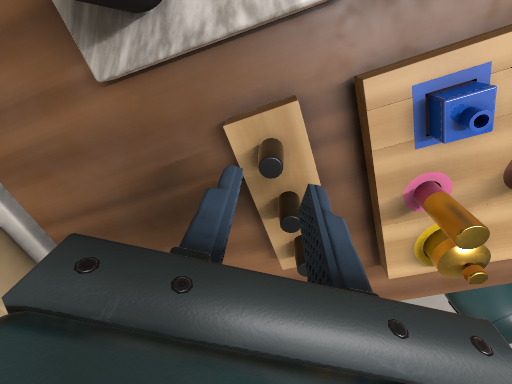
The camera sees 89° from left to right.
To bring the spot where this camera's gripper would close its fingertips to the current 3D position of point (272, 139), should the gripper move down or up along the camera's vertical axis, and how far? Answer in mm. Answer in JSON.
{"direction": "up", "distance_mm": 39}

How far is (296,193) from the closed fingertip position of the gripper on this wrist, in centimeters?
8.0

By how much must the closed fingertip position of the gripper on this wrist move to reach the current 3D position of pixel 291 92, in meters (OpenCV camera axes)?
(0.019, -0.079, 0.059)

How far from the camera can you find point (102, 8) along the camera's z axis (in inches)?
6.70

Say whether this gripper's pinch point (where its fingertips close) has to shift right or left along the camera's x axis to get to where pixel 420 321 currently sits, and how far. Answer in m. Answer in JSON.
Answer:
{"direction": "right", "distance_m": 0.031}

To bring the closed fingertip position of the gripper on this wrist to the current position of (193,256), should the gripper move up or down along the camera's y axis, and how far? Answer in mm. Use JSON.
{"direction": "down", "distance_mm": 20}

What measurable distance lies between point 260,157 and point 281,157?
0.015 meters

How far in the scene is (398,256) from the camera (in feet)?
0.832

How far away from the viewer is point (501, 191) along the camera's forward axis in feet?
0.700

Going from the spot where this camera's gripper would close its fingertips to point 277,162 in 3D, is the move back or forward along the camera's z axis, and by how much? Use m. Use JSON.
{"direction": "forward", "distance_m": 0.023}

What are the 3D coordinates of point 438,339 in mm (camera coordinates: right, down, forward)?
(42, 34, 60)

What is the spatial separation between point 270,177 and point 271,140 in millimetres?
34

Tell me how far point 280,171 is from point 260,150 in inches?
1.02

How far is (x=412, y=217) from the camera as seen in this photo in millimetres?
231

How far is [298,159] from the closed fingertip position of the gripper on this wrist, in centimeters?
6.9

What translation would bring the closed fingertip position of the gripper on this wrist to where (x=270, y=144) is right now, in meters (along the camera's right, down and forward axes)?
(0.001, -0.034, 0.039)

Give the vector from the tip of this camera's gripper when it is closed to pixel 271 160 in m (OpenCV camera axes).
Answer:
(0.001, -0.020, 0.023)

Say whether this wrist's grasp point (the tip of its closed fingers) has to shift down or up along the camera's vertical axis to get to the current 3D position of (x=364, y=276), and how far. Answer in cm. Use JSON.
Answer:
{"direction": "down", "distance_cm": 3.1}

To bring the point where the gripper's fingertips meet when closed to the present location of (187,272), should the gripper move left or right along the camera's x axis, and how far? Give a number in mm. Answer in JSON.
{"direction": "left", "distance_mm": 25}

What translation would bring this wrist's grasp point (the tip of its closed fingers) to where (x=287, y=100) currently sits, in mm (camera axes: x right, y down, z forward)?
(15, -69, 49)
